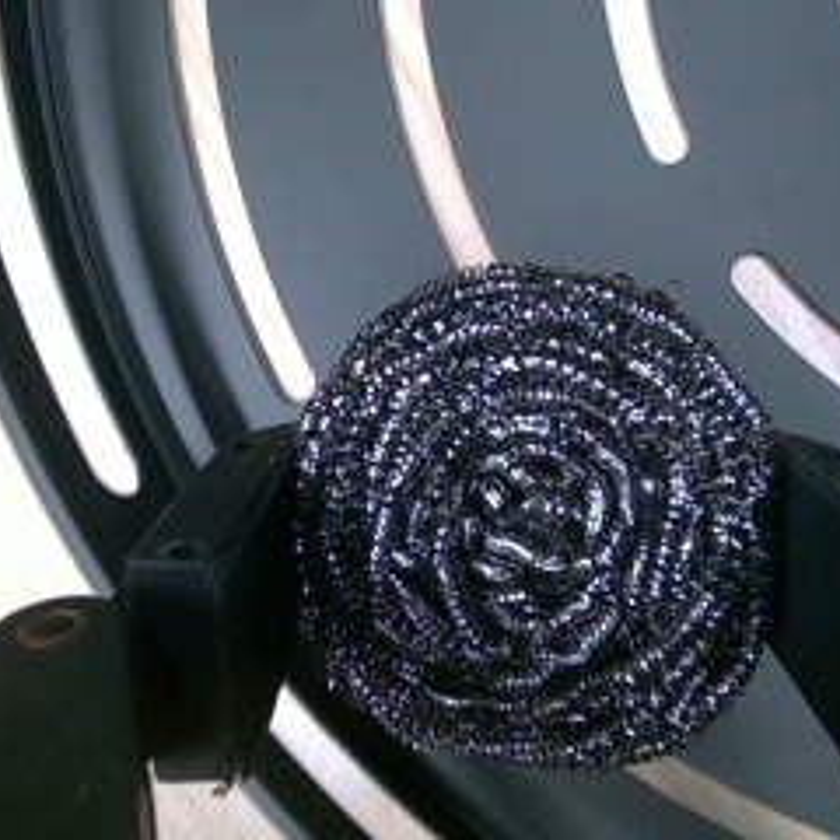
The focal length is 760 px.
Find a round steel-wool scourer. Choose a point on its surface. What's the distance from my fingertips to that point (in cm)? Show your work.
Where the fingertips would meet: pixel (510, 463), depth ≈ 11.2 cm
Round steel-wool scourer: pixel (537, 467), depth ≈ 7.2 cm
Ahead = object depth - fingertip depth = 7.2 - 11.2 = -4.0 cm
Right of the fingertips ≈ -0.1 cm
Down from the fingertips ≈ -0.2 cm
Distance = √(ahead² + right² + down²) = √((-4.0)² + (-0.1)² + (-0.2)²) = 4.0 cm
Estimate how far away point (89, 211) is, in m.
0.145
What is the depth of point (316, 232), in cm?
14.3
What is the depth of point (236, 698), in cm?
6.7
